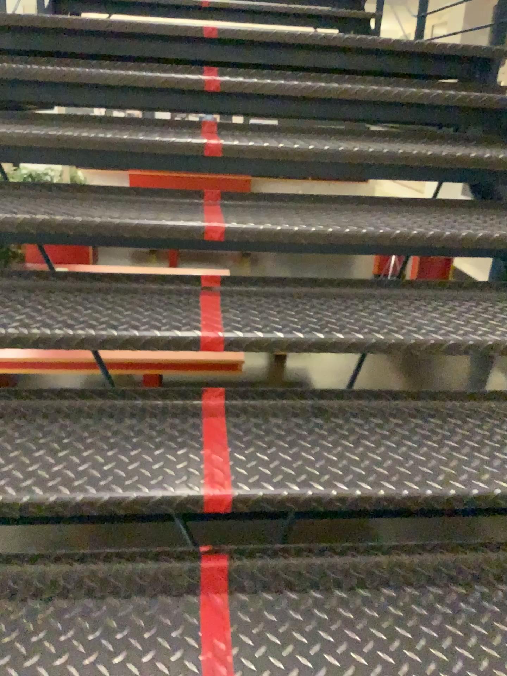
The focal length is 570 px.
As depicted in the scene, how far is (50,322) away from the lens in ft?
3.97

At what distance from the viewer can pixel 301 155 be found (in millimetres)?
1635

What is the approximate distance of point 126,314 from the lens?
126 centimetres

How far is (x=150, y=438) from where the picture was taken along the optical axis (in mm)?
1122

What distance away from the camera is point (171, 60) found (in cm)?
206

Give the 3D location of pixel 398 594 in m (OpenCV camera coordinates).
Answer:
(0.26, 0.47, 1.01)

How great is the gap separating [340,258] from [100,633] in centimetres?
107

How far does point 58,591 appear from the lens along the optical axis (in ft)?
3.23

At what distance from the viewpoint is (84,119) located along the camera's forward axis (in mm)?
1788

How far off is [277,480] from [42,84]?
1605 millimetres

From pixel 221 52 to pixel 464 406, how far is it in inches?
60.9

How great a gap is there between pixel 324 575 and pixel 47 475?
533 millimetres

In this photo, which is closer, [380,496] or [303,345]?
[380,496]

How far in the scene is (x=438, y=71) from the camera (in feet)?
7.27

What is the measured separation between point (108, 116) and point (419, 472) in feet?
4.74

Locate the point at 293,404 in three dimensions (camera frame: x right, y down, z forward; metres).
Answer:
(0.09, 0.16, 1.25)

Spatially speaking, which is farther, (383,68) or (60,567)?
(383,68)

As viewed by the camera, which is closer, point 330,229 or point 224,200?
point 330,229

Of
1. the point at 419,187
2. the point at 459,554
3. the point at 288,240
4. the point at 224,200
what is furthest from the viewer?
the point at 419,187

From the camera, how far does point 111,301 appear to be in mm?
1325

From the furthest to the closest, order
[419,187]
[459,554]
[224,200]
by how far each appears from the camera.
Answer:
[419,187] > [224,200] > [459,554]

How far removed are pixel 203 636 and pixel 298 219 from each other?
0.97 metres

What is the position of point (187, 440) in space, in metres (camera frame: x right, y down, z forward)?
(-0.13, 0.22, 1.12)
